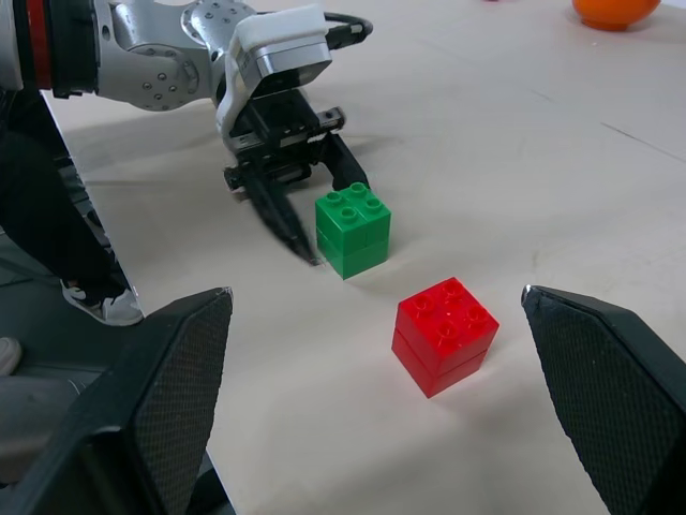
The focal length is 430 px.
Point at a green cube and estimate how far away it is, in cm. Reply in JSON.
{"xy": [354, 231], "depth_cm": 22.0}
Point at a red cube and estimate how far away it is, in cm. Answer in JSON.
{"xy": [446, 334], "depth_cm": 17.0}
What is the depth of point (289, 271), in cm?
23.9
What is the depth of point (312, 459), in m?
0.168
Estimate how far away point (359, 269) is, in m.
0.236
